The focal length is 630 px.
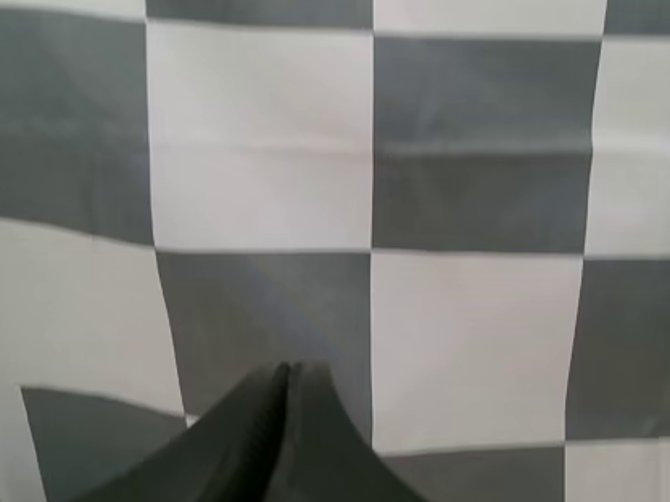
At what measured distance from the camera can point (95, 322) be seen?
19.59 inches

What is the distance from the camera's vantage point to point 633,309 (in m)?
0.464

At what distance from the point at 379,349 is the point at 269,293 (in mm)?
93

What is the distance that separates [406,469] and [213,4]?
37.0 centimetres

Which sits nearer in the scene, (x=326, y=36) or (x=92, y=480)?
(x=326, y=36)

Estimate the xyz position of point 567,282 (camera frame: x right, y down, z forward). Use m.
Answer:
(0.173, 0.023, 0.459)

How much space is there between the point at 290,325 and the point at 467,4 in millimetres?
258

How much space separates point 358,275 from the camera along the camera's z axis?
463 millimetres

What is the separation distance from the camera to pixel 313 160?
0.436 m

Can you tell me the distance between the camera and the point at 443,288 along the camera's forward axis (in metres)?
0.464

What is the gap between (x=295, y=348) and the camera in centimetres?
47.4

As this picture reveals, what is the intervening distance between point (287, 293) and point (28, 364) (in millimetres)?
241

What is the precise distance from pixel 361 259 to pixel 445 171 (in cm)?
8.8

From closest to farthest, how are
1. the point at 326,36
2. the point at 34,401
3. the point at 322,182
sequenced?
1. the point at 326,36
2. the point at 322,182
3. the point at 34,401

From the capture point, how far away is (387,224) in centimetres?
45.1

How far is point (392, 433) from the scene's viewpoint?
1.604 feet

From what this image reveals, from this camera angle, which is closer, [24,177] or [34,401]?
[24,177]

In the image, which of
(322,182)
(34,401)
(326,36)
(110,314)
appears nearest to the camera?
(326,36)

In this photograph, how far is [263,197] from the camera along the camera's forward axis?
1.456ft

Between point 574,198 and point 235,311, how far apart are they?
25.9 centimetres

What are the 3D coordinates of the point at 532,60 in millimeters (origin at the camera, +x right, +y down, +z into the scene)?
(134, -129, 414)

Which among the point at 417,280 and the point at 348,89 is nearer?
the point at 348,89

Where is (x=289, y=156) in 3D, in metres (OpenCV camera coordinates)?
(-0.031, -0.066, 0.435)
